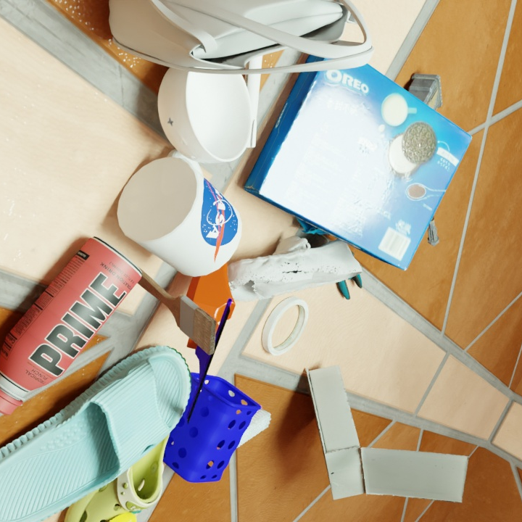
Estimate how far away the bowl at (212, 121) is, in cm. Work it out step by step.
Opposite edges: (158, 116), (253, 116)
Actual size ≈ 9.2 cm
Apparent size = 253 − 158 = 95 px
Focal length ≈ 670 px
Distance = focal length × actual size ÷ apparent size = 670 × 9.2 ÷ 95 = 64.9 cm
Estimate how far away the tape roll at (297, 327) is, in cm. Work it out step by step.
Opposite edges: (297, 297), (269, 354)
Actual size ≈ 9.5 cm
Apparent size = √((297 − 269)² + (354 − 297)²) = 64 px
Distance = focal length × actual size ÷ apparent size = 670 × 9.5 ÷ 64 = 99.5 cm
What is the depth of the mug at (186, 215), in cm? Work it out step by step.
Opposite edges: (129, 178), (236, 249)
Actual size ≈ 13.0 cm
Apparent size = √((236 − 129)² + (249 − 178)²) = 128 px
Distance = focal length × actual size ÷ apparent size = 670 × 13.0 ÷ 128 = 68.0 cm
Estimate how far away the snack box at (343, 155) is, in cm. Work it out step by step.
Opposite edges: (278, 116), (443, 197)
Actual size ≈ 22.8 cm
Apparent size = √((443 − 278)² + (197 − 116)²) = 184 px
Distance = focal length × actual size ÷ apparent size = 670 × 22.8 ÷ 184 = 83.0 cm
